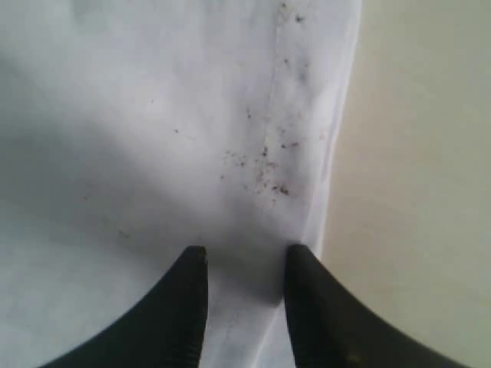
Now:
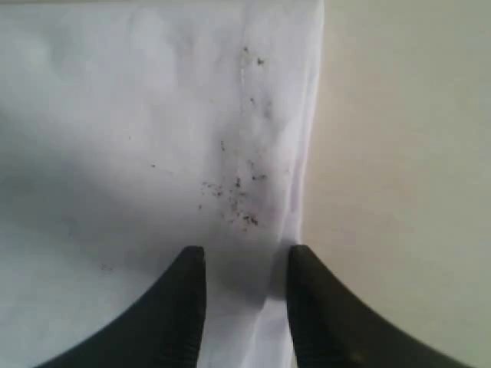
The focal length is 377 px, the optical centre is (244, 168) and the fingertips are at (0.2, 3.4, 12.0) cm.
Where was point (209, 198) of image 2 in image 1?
[232, 168]
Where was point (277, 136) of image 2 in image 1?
[313, 100]
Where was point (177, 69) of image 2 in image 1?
[208, 27]
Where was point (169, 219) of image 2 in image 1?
[189, 189]
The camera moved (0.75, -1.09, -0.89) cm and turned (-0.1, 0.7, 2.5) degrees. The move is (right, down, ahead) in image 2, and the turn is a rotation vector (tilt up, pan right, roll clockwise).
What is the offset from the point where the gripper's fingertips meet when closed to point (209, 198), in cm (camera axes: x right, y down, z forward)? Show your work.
In image 1: (232, 168)
Lens distortion: small
Corrected for the turn = (232, 168) rotated by (0.1, -0.7, -2.5) degrees = (227, 168)
Parallax in y = 168 - 198 = -30 px
Pixels from centre = 168 - 168 = 0 px
Depth = (focal length × move down - pixels from centre × move ahead) / parallax = (377 × (-1.09) - 0 × (-0.89)) / (-30) = (-410.93 - 0) / (-30) = -410.93 / (-30) = 13.7 cm
Right of the camera = (x - centre x) × depth / focal length = (209 - 244) × 13.7 / 377 = -1.3 cm
Down from the camera = (y - centre y) × depth / focal length = (198 - 168) × 13.7 / 377 = 1.1 cm
From the fingertips = (right, down, depth) - fingertips = (-1.3, 1.1, 13.7) - (0.2, 3.4, 12.0) = (-1.5, -2.3, 1.7) cm
If I closed now, would that point be between the fingertips? no
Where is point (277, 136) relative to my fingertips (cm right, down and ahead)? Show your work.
In image 1: (313, 100)
Lens distortion: small
Corrected for the turn = (313, 100) rotated by (0.1, -0.7, -2.5) degrees = (305, 97)
Parallax in y = 97 - 136 = -39 px
Pixels from centre = 97 - 168 = -71 px
Depth = (focal length × move down - pixels from centre × move ahead) / parallax = (377 × (-1.09) - (-71) × (-0.89)) / (-39) = (-410.93 - 63.19) / (-39) = -474.12 / (-39) = 12.2 cm
Right of the camera = (x - centre x) × depth / focal length = (277 - 244) × 12.2 / 377 = 1.1 cm
Down from the camera = (y - centre y) × depth / focal length = (136 - 168) × 12.2 / 377 = -1.0 cm
From the fingertips = (right, down, depth) - fingertips = (1.1, -1.0, 12.2) - (0.2, 3.4, 12.0) = (0.9, -4.4, 0.2) cm
If I closed now, would that point be between the fingertips? no
